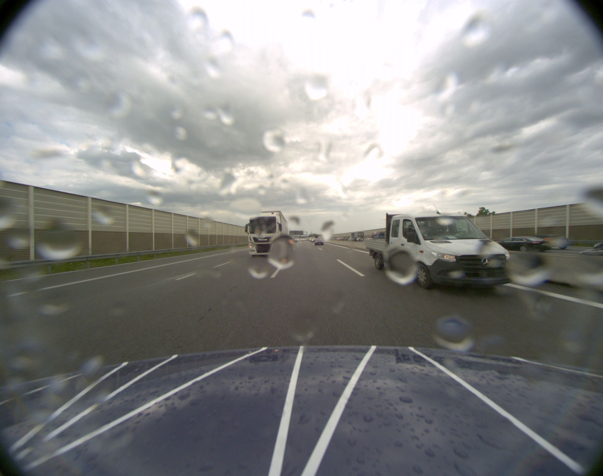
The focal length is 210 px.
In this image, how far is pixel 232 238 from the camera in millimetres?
56902

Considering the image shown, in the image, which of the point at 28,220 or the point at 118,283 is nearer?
the point at 118,283

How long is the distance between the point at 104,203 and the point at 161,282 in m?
18.7

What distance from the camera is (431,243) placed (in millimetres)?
8283

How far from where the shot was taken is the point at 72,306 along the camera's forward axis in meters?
5.68

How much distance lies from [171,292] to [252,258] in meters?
10.3

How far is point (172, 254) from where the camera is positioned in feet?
80.9

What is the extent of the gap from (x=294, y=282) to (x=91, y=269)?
14520 millimetres

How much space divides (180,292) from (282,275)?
3954 millimetres

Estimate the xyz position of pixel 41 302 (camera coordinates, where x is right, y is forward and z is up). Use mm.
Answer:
(-7543, 6115, -1784)

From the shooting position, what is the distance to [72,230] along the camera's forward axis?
17649 mm

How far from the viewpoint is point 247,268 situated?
461 inches

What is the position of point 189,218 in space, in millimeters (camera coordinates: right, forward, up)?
(-18971, 35661, 3633)

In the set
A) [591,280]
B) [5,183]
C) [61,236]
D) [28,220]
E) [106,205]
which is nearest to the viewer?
[591,280]

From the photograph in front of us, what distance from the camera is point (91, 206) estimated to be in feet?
62.5

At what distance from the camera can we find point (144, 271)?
11.7 metres

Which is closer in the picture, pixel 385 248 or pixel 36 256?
pixel 385 248

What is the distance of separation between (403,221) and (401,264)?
395 cm

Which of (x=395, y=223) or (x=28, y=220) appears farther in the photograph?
(x=28, y=220)

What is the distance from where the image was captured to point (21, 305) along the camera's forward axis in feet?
19.2

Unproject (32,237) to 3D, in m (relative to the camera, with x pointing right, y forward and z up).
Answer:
(-19.02, 14.92, 0.20)

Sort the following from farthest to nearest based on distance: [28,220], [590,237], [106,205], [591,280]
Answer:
[590,237]
[106,205]
[28,220]
[591,280]

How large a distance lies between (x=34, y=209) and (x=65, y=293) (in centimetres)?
1419
